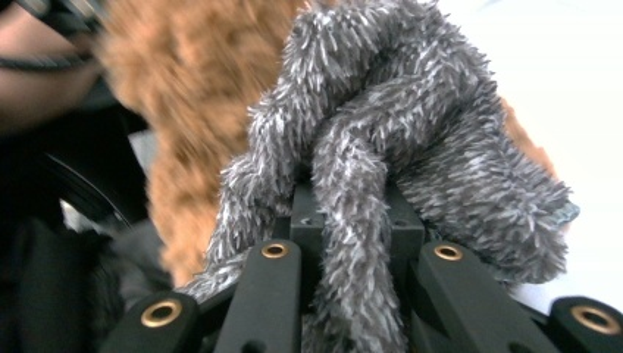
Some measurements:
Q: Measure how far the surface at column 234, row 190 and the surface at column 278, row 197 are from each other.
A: 1.3 cm
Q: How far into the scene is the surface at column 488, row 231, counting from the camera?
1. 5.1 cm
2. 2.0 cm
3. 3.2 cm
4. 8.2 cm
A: 4
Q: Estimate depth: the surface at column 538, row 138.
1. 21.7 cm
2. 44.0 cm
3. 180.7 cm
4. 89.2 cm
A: 1
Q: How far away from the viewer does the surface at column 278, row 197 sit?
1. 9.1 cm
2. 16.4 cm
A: 1
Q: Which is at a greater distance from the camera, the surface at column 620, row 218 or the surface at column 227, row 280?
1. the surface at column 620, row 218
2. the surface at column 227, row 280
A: 1
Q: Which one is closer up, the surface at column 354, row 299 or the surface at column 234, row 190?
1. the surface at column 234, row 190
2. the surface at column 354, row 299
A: 2
